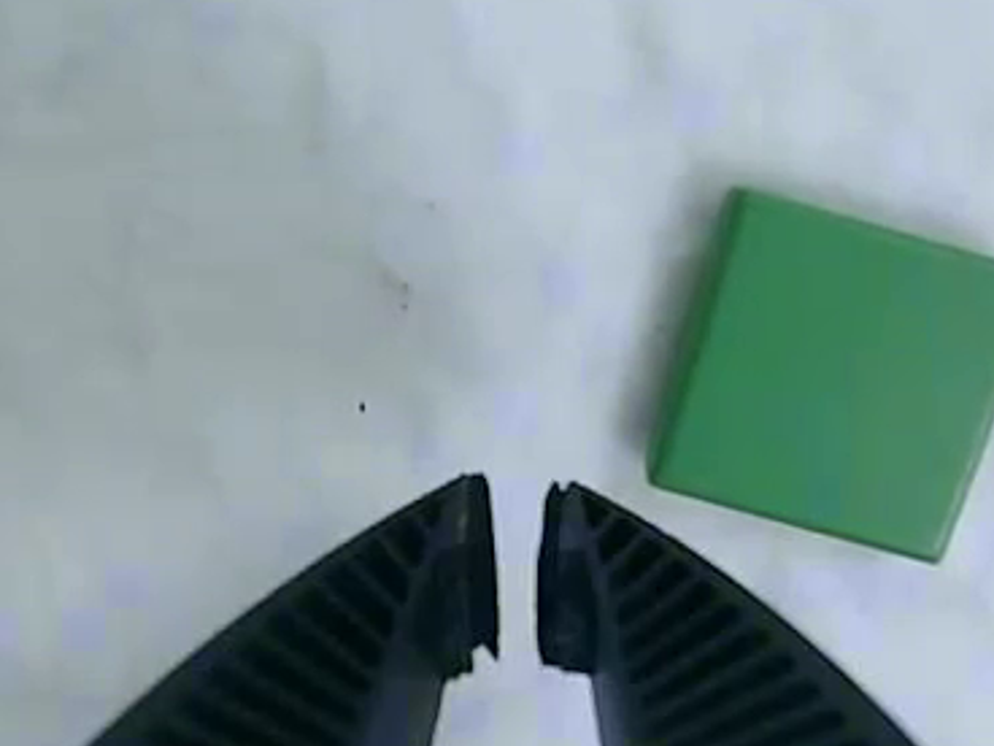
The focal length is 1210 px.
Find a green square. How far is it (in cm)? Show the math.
Pixel: (849, 377)
Opposite edges: (676, 329), (992, 420)
Size in the image = √((992 - 676)² + (420 - 329)²) = 329 px
Actual size ≈ 3.7 cm
Distance from the camera = focal length · actual size / size in the image = 1210 · 3.7 / 329 = 13.6 cm
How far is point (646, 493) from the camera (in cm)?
14.9
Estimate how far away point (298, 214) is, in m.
0.14
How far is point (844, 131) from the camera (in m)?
0.14
